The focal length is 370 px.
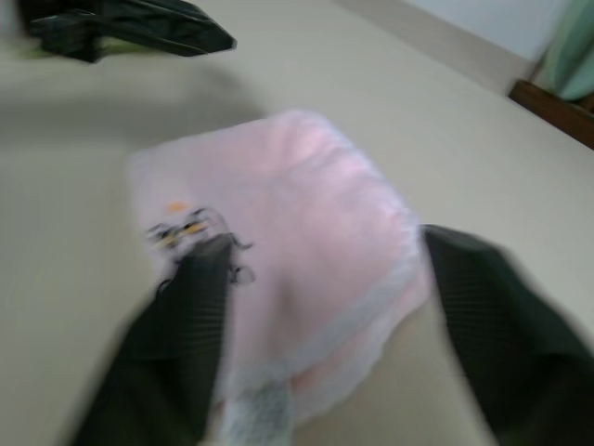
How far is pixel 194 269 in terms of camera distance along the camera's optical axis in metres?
0.076

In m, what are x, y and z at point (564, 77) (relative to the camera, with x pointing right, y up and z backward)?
(0.308, 0.164, -0.410)

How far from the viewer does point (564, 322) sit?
0.064 metres

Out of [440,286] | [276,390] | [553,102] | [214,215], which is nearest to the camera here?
[440,286]

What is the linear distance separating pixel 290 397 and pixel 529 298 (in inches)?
4.02

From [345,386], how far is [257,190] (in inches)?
4.58

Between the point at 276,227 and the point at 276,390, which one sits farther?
the point at 276,227

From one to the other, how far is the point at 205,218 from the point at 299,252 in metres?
0.052

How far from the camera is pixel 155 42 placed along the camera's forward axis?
7.87 inches

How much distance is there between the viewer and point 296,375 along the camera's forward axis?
14.7cm

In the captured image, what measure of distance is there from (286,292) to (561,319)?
11.9 centimetres

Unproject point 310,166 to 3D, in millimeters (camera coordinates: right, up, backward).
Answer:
(11, 35, -231)

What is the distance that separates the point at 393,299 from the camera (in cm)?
17.4

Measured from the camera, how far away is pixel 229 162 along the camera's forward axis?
0.230m

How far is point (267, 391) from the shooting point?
0.464 ft

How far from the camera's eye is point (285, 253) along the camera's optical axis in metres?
0.185

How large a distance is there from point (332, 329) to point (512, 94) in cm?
42.1

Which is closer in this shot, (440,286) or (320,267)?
(440,286)

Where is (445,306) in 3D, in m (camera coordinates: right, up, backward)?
(0.036, -0.020, -0.086)

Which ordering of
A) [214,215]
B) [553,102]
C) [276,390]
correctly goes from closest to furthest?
1. [276,390]
2. [214,215]
3. [553,102]

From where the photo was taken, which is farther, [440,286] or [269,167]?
[269,167]

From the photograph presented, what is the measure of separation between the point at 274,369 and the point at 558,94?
1.487 ft

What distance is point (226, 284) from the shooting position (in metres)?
0.092
